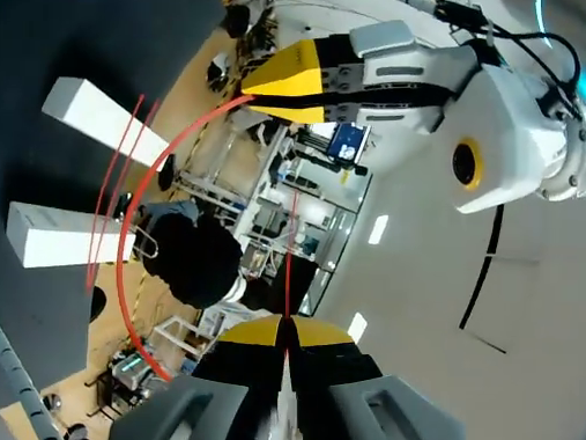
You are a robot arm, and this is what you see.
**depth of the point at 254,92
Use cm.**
approx. 12.2 centimetres

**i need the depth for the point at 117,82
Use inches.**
approx. 12.9 inches

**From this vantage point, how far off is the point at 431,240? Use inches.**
approx. 100.0 inches

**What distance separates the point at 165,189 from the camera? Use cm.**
approx. 184.9 centimetres

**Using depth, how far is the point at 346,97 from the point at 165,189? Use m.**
approx. 2.052 metres

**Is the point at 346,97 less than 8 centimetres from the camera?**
no

